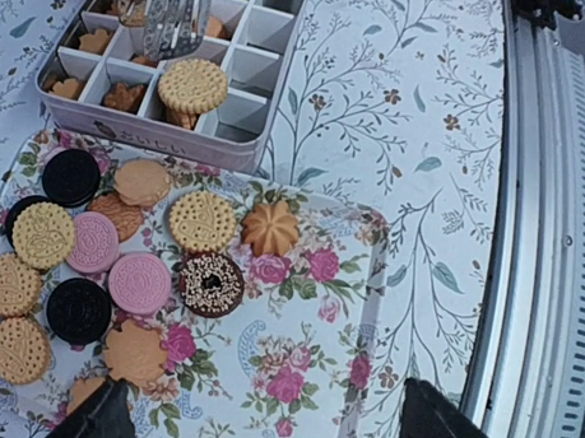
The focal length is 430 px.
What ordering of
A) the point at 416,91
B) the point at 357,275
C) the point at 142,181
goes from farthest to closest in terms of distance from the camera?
the point at 416,91
the point at 357,275
the point at 142,181

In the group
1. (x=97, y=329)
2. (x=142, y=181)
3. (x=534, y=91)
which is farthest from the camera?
(x=534, y=91)

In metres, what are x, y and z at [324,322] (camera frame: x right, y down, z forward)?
(0.023, 0.074, 0.305)

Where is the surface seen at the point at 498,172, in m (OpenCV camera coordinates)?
(0.196, -0.041, 0.379)

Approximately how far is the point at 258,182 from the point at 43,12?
0.29 m

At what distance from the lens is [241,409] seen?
10.85 inches

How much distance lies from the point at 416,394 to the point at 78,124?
0.30m

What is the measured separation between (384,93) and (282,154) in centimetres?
11.9

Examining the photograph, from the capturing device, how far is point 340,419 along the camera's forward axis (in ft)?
0.93

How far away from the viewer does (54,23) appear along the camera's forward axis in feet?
1.16

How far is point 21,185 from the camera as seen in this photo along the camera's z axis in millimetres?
292

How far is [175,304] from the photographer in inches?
11.41

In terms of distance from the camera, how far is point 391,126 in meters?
0.37

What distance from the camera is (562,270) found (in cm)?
35.6

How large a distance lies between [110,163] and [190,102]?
0.300 feet

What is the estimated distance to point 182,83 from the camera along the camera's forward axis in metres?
0.28

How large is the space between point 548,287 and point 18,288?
433 millimetres

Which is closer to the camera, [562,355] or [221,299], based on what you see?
[221,299]

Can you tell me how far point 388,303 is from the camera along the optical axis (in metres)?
0.32

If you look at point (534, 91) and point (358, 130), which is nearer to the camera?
point (358, 130)

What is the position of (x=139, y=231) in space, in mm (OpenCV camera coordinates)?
(-110, 10, 302)

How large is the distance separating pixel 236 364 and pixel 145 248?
10.4cm
